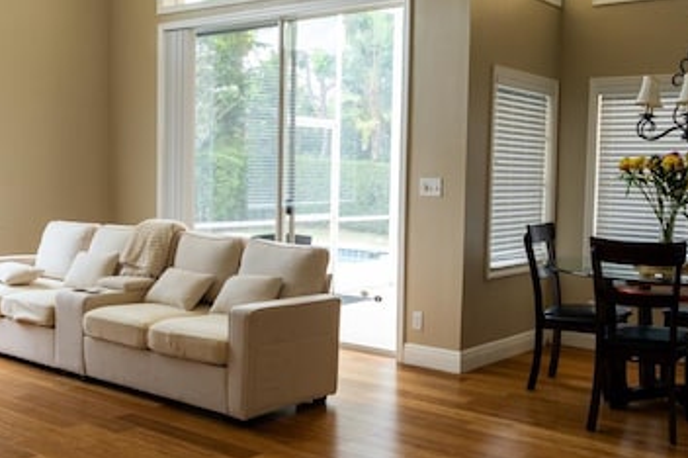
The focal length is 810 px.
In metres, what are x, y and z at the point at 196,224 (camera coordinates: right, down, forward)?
(-1.22, -0.04, 6.75)

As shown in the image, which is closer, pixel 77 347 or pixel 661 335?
pixel 661 335

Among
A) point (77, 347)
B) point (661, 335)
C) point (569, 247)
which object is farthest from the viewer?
point (569, 247)

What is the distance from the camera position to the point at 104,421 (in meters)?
4.15

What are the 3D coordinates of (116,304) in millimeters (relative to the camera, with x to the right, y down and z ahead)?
(-1372, 454, 4953)

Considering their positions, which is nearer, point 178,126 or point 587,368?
point 587,368

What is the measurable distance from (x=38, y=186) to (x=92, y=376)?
2455mm

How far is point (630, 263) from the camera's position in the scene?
12.7ft

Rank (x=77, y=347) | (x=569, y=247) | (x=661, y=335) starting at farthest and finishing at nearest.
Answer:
(x=569, y=247)
(x=77, y=347)
(x=661, y=335)

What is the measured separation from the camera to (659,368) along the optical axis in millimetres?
5142

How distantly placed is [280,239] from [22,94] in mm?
2408

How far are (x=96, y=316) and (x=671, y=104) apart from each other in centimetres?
404

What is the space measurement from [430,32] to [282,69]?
4.32ft

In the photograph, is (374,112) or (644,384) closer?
(644,384)

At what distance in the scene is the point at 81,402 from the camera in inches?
177

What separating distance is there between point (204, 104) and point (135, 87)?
2.46 feet

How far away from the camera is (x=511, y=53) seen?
17.9 feet

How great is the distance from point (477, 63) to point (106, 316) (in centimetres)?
273

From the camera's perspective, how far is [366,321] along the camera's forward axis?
20.6 ft

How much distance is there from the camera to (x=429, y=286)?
17.4ft

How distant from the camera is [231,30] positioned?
6388 mm

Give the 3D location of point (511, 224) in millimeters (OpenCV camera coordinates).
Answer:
(1173, -34, 5644)

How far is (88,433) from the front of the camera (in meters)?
3.96
